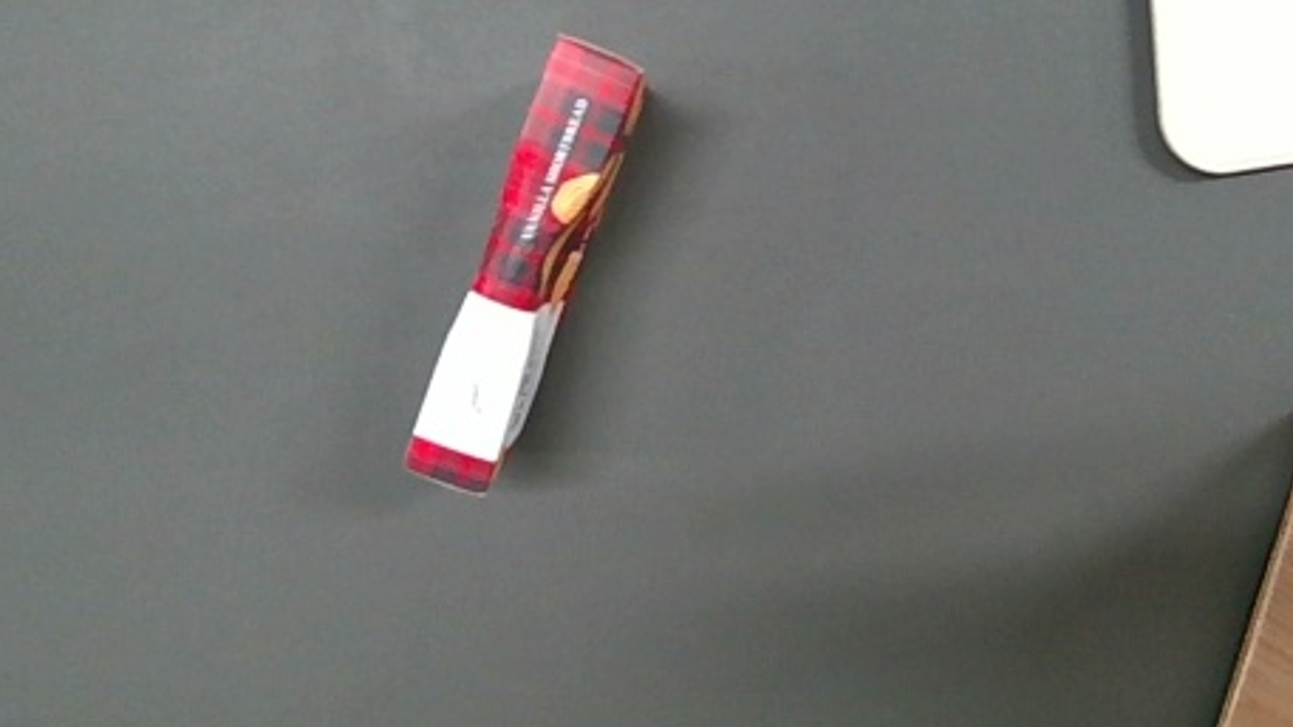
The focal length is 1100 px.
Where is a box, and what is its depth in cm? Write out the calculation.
Pixel: (530, 261)
Edge pixels: (446, 485), (606, 52)
Size in the image = sqrt((606 - 446)^2 + (485 - 52)^2) = 462 px
True size: about 20.7 cm
Depth = focal length * true size / size in the image = 1100 * 20.7 / 462 = 49.3 cm
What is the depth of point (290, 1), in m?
0.566
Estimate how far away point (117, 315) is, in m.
0.591
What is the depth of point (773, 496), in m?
0.618
